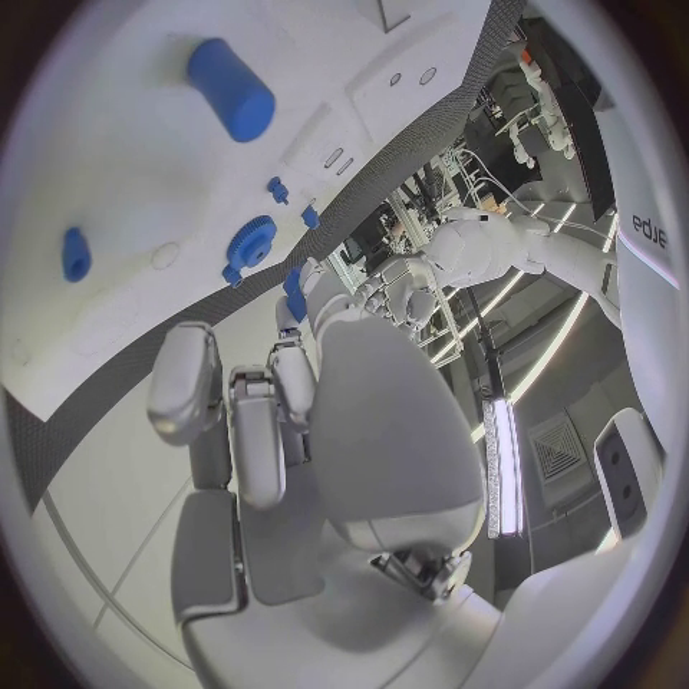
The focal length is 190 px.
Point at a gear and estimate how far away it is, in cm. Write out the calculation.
Position in the image: (251, 240)
Edge pixels: (234, 269), (270, 218)
Apparent size = sqrt((270 - 234)^2 + (269 - 218)^2) = 62 px
True size ≈ 6.0 cm
Depth = focal length * true size / apparent size = 190 * 6.0 / 62 = 18.4 cm
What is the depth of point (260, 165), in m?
0.113
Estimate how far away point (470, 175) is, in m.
2.743
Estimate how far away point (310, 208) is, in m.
0.239
